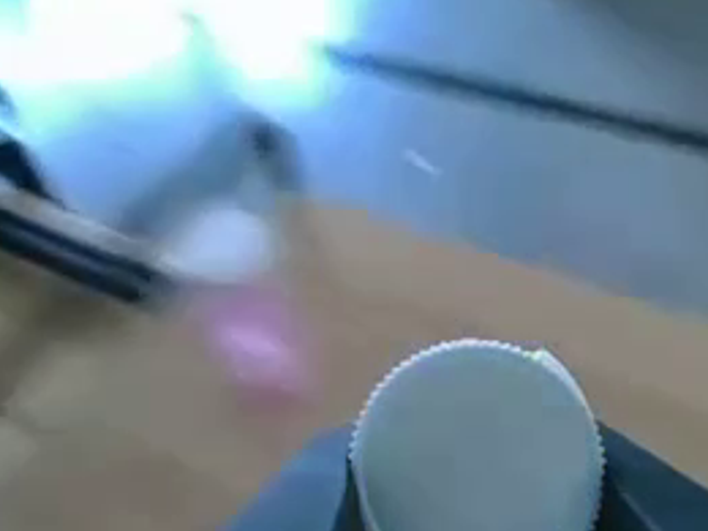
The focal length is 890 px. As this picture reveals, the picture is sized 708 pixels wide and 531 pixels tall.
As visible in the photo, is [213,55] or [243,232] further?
[213,55]

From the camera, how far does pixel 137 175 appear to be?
2068mm

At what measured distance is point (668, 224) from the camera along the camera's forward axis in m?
1.70

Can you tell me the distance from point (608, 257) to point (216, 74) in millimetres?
1164

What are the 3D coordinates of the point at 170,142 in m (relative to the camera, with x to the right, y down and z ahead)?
(-0.434, -0.289, 2.138)

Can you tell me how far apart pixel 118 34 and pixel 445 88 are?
3.245ft

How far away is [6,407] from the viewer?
49.2cm

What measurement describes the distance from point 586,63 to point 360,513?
217.9 centimetres

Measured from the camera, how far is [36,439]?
0.929ft

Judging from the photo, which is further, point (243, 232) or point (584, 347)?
point (243, 232)

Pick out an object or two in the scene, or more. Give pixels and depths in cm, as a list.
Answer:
- white-capped bottle (475,467): 8.9 cm

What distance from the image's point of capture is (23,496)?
0.27 m

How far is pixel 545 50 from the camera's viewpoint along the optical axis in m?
2.19

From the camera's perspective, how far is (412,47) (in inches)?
89.87

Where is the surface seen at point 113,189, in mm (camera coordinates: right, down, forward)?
(-546, -171, 2046)

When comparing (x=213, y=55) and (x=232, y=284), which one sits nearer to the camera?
(x=232, y=284)

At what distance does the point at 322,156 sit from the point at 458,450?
76.42 inches

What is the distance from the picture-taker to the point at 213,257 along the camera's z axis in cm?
33.0
